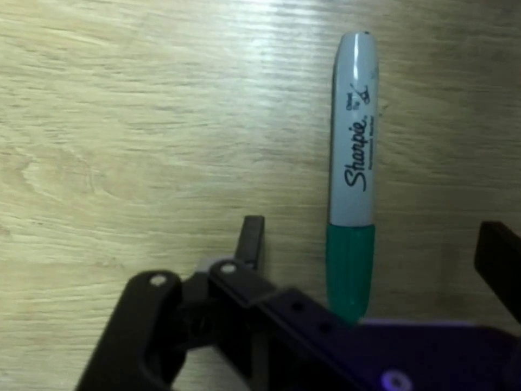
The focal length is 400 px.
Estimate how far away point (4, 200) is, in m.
0.199
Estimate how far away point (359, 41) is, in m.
0.180
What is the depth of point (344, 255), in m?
0.193
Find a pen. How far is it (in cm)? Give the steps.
Position in the image: (356, 68)
Opposite edges: (330, 175), (374, 177)
Apparent span = √((374 − 330)² + (177 − 175)²) = 44 px
True span ≈ 2.1 cm
Distance from the camera = focal length × true span ÷ apparent span = 400 × 2.1 ÷ 44 = 19.1 cm
